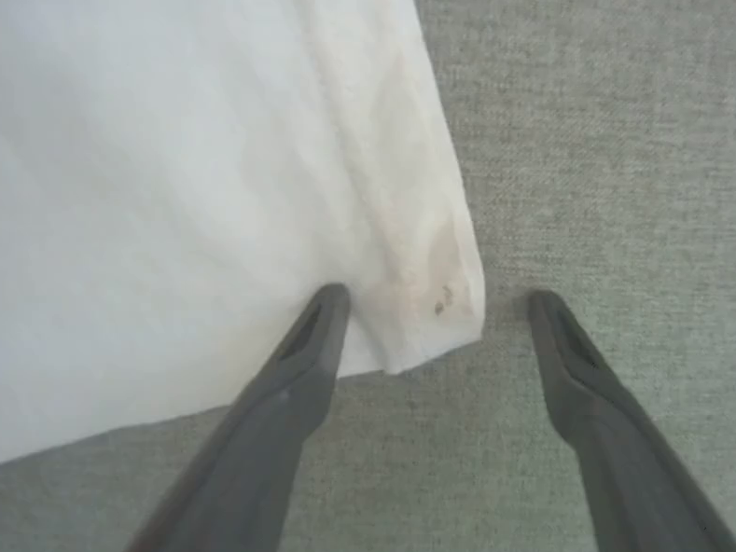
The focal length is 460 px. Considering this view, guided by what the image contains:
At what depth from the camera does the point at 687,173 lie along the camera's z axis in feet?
0.308

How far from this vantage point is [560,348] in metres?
0.084

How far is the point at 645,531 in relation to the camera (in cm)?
5.6

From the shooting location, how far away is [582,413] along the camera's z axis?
0.247 ft
